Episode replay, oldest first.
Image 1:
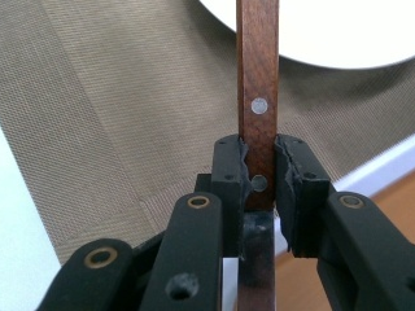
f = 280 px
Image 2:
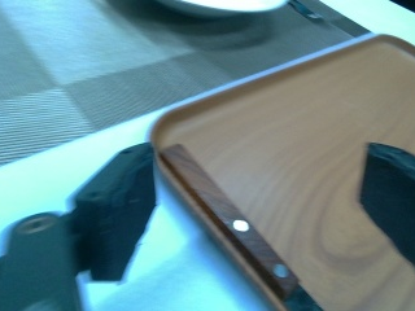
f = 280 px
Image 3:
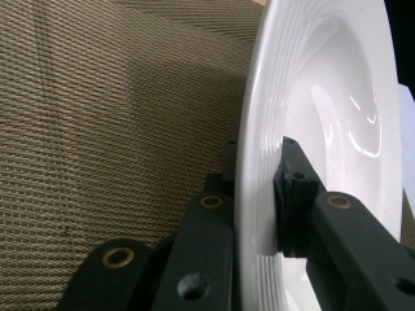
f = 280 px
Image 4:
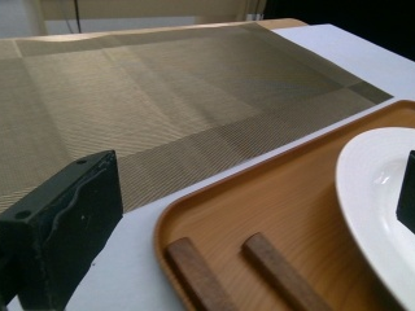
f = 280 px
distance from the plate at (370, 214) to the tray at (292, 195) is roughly 58 mm
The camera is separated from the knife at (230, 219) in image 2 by 139 mm.
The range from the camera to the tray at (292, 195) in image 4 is 214 mm.
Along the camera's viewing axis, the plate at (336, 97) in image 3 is 168 mm out.
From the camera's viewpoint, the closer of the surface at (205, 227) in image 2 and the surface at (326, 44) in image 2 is the surface at (205, 227) in image 2.
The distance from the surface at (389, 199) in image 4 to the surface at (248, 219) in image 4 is 113 mm.
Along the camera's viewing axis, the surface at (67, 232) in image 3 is 103 mm out.
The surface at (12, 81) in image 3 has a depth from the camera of 109 mm.
